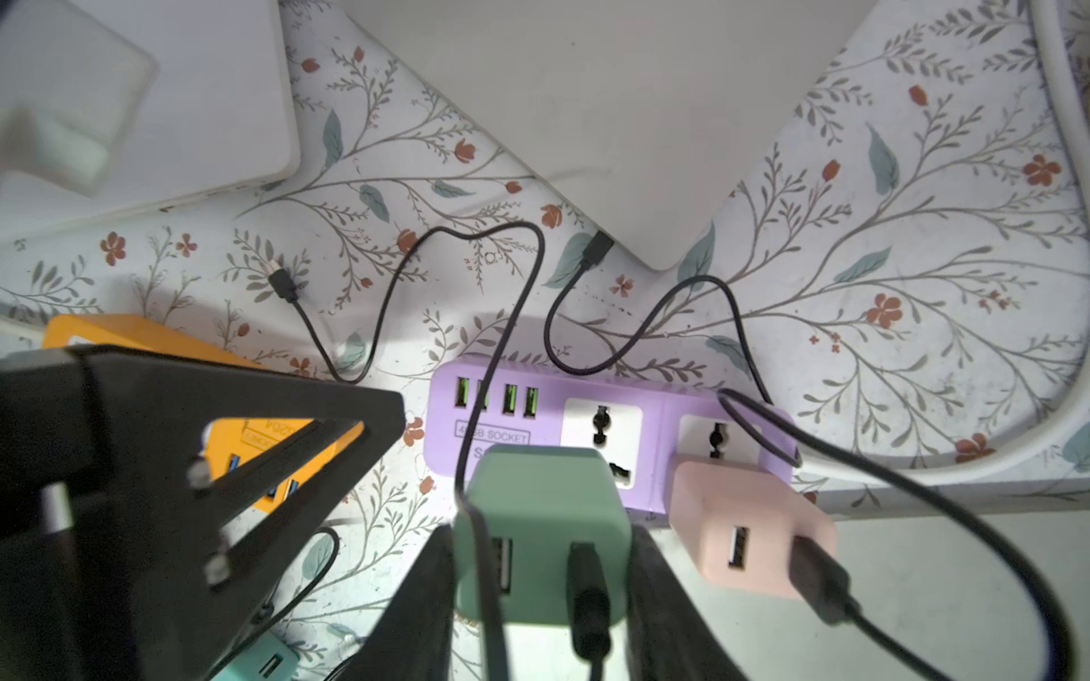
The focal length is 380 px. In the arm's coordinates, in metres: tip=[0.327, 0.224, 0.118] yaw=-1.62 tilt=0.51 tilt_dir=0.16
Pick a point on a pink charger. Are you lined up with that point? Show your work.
Pink charger: at (750, 518)
Spot straight below the gripper: (542, 551)
Offset right in the image ≈ 0.062 m
Offset up in the image ≈ -0.002 m
Image right, in the arm's axes = (cos(yaw), sin(yaw)) = (cos(-1.62), sin(-1.62)) = (-0.049, -0.999)
Image up, in the arm's axes = (-sin(yaw), cos(yaw)) = (0.999, -0.049)
Move = offset right × image right + offset up × image up = 0.062 × (-0.049, -0.999) + (-0.002) × (0.999, -0.049) = (-0.005, -0.062) m
New position = tip + move = (0.327, 0.224) + (-0.005, -0.062) = (0.322, 0.162) m
Length of the move = √((-0.005)² + (-0.062)²) = 0.062 m
Lined up (within 0.02 m)? 0.062 ≥ 0.02, so no
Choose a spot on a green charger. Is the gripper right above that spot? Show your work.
Green charger: at (543, 507)
Spot straight below the gripper: (542, 551)
Offset right in the image ≈ 0.001 m
Offset up in the image ≈ 0.014 m
Image right, in the arm's axes = (cos(yaw), sin(yaw)) = (cos(-1.62), sin(-1.62)) = (-0.049, -0.999)
Image up, in the arm's axes = (-sin(yaw), cos(yaw)) = (0.999, -0.049)
Move = offset right × image right + offset up × image up = 0.001 × (-0.049, -0.999) + 0.014 × (0.999, -0.049) = (0.014, -0.002) m
New position = tip + move = (0.327, 0.224) + (0.014, -0.002) = (0.341, 0.222) m
Length of the move = √(0.014² + (-0.002)²) = 0.014 m
Lined up (within 0.02 m)? 0.014 < 0.02, so yes
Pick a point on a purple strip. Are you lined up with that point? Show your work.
Purple strip: at (659, 406)
Spot straight below the gripper: (542, 551)
Offset right in the image ≈ 0.042 m
Offset up in the image ≈ 0.024 m
Image right, in the arm's axes = (cos(yaw), sin(yaw)) = (cos(-1.62), sin(-1.62)) = (-0.049, -0.999)
Image up, in the arm's axes = (-sin(yaw), cos(yaw)) = (0.999, -0.049)
Move = offset right × image right + offset up × image up = 0.042 × (-0.049, -0.999) + 0.024 × (0.999, -0.049) = (0.022, -0.043) m
New position = tip + move = (0.327, 0.224) + (0.022, -0.043) = (0.349, 0.181) m
Length of the move = √(0.022² + (-0.043)²) = 0.048 m
Lined up (within 0.02 m)? 0.048 ≥ 0.02, so no
